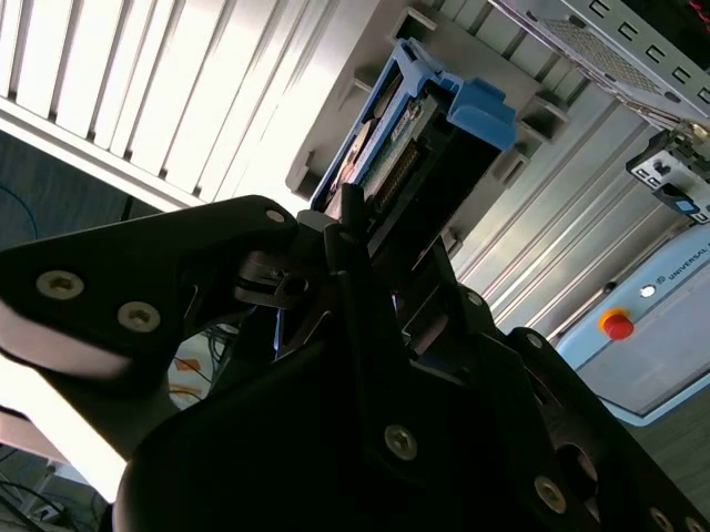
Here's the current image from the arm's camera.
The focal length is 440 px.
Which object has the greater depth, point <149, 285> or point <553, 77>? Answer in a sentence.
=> Point <553, 77> is deeper.
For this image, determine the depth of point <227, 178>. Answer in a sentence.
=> The depth is 0.48 m.
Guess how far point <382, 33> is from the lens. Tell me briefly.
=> Estimated at 0.39 m.
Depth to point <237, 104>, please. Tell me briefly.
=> Maybe 0.44 m.
